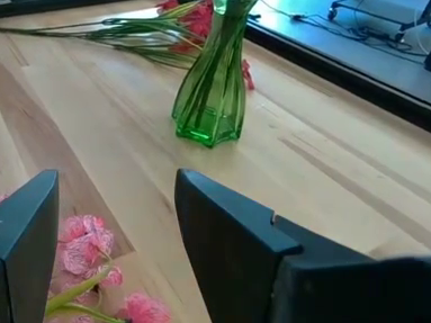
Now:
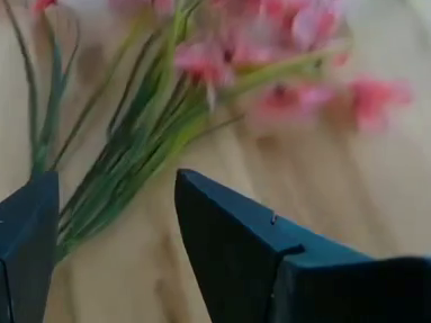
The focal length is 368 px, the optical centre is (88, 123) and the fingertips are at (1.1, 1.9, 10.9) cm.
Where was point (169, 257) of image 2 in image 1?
out of view
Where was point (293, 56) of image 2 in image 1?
[73, 285]
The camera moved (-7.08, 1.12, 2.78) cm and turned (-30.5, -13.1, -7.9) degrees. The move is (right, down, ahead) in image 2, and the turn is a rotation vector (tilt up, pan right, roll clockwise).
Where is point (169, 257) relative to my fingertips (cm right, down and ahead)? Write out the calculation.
In image 1: out of view, so can't triangulate
Depth by eye ≈ 16.4 cm
Right of the camera = (x − centre x) × depth ÷ focal length = (169 − 88) × 16.4 ÷ 368 = 3.6 cm
Down from the camera = (y − centre y) × depth ÷ focal length = (257 − 123) × 16.4 ÷ 368 = 6.0 cm
Offset = (right, down, depth) − fingertips = (3.6, 6.0, 16.4) − (1.1, 1.9, 10.9) = (2.5, 4.1, 5.5) cm
Between the fingers? no
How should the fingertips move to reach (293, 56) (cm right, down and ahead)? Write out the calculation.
In image 1: (73, 285)
Lens distortion: small
With the camera's turn undone = (73, 285) rotated by (30.5, 13.1, 7.9) degrees = (150, 82)
Parallax in x = 150 − 293 = -143 px
Pixels from centre = 150 − 88 = 62 px
Depth = (focal length × move right − pixels from centre × move ahead) ÷ parallax = (368 × (-7.08) − 62 × 2.78) ÷ (-143) = (-2605.44 − 172.36) ÷ (-143) = -2777.8 ÷ (-143) = 19.4 cm
Right of the camera = (x − centre x) × depth ÷ focal length = (293 − 88) × 19.4 ÷ 368 = 10.8 cm
Down from the camera = (y − centre y) × depth ÷ focal length = (56 − 123) × 19.4 ÷ 368 = -3.5 cm
Offset = (right, down, depth) − fingertips = (10.8, -3.5, 19.4) − (1.1, 1.9, 10.9) = (9.7, -5.4, 8.5) cm
Between the fingers? no
